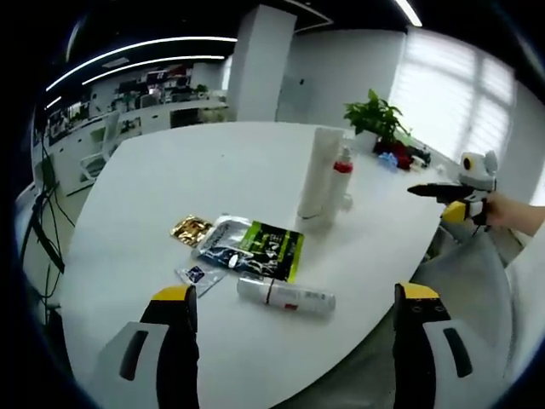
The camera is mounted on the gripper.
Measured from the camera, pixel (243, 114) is 245 centimetres away.
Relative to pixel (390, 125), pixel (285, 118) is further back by 235 centimetres.
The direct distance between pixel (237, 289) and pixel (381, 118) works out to 108 centimetres.
